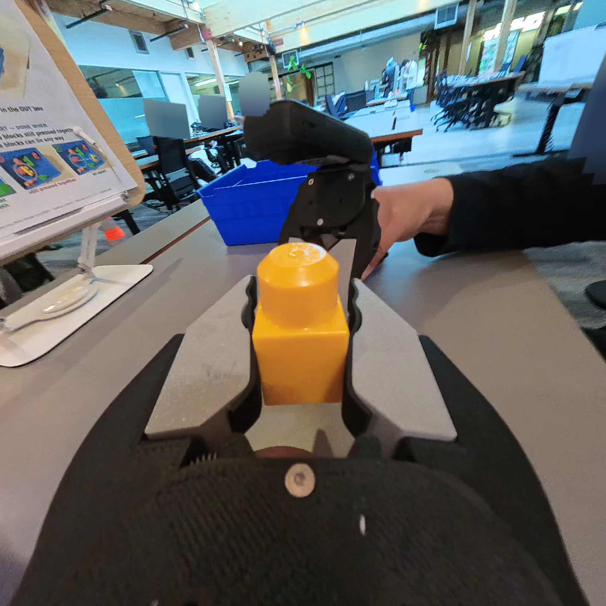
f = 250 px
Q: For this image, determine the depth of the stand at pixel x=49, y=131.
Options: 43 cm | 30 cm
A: 30 cm
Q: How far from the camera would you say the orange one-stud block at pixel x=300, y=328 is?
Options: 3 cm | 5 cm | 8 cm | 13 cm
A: 8 cm
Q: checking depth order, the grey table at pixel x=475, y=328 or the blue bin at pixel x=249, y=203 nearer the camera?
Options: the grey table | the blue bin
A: the grey table
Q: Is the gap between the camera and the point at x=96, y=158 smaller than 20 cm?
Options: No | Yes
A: No
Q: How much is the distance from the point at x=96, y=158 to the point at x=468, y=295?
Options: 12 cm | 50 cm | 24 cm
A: 50 cm
